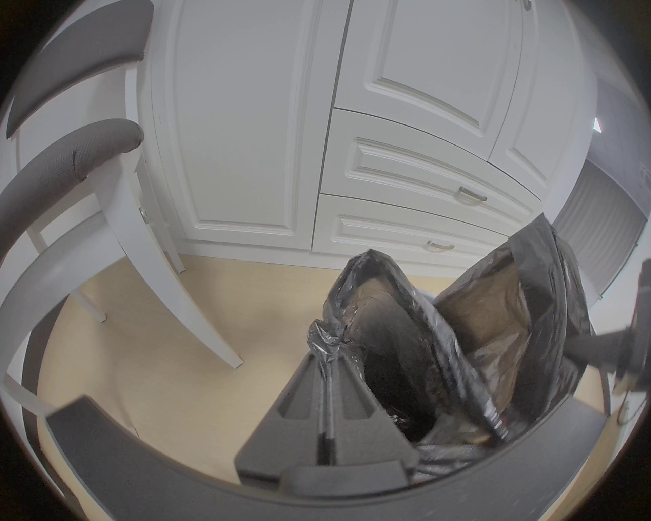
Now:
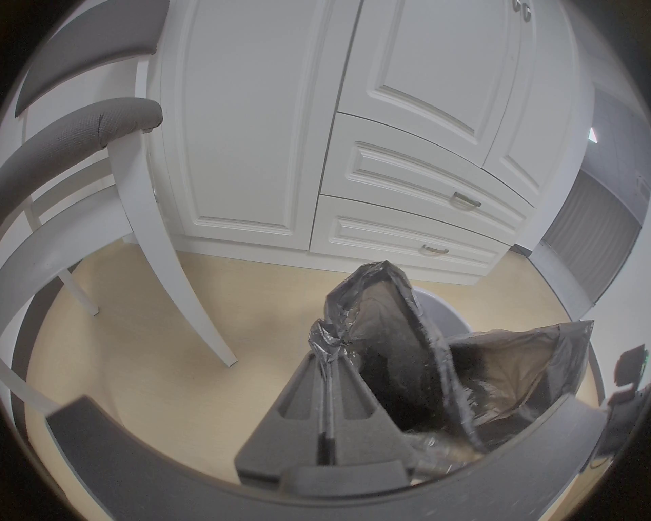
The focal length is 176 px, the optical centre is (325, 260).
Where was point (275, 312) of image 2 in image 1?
[279, 312]
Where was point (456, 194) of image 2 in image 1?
[461, 189]
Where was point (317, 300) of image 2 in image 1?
[319, 299]
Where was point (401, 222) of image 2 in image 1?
[404, 219]
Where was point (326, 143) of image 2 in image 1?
[323, 141]
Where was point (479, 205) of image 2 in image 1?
[485, 199]
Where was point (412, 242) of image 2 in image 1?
[416, 239]
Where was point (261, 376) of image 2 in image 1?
[267, 377]
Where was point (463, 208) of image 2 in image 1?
[468, 203]
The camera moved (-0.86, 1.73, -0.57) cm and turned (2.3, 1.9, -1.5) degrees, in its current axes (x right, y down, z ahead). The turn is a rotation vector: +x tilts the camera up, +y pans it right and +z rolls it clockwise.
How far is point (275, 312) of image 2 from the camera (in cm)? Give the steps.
Match in image 1: (279, 312)
Lens distortion: small
With the camera's turn undone = (279, 312) rotated by (-2.3, -1.9, 1.5) degrees = (271, 319)
Parallax in y = 319 - 312 = 7 px, too small to triangulate
Depth: about 44.5 cm
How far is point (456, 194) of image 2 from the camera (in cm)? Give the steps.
Match in image 1: (461, 189)
Lens distortion: too large to triangulate
Depth: about 38.3 cm
